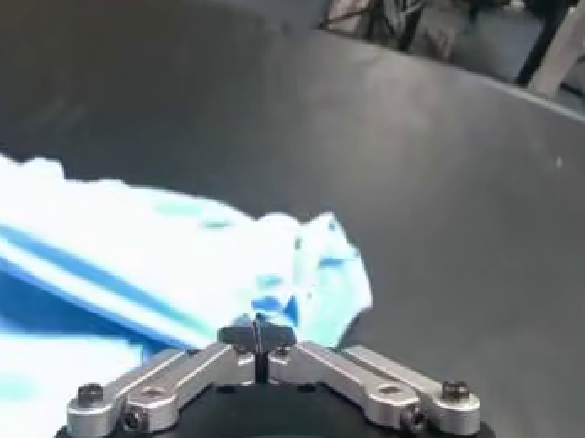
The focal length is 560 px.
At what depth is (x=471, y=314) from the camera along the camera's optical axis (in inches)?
12.54

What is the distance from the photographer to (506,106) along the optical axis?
1.671ft

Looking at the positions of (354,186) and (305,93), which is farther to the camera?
(305,93)

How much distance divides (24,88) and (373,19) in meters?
2.007

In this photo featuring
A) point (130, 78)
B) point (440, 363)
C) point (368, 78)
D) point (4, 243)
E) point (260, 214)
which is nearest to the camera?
point (4, 243)

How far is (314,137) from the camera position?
1.340 feet

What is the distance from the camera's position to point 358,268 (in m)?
0.283

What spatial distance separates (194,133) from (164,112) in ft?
0.104

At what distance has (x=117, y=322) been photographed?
255 millimetres

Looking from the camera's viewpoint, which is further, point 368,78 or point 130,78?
point 368,78

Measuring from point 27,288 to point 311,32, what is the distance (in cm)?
39.1

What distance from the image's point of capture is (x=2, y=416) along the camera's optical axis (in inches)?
9.00

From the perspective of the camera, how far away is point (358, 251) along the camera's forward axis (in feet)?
1.092

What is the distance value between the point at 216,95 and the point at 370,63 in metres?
0.166

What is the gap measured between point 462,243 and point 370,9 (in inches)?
79.15

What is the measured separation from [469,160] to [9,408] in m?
0.347

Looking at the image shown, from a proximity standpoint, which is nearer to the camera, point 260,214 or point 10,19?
point 260,214

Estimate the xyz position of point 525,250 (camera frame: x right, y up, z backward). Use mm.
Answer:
(145, -19, -369)

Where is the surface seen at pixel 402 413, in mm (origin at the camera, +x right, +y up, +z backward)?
(28, -51, -152)

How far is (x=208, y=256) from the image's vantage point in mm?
263

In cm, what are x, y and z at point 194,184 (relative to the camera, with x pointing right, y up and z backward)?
(-6.1, 2.2, -34.1)

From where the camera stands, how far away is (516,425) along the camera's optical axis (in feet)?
0.897

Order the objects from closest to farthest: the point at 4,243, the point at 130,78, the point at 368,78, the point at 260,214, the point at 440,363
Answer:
the point at 4,243
the point at 440,363
the point at 260,214
the point at 130,78
the point at 368,78
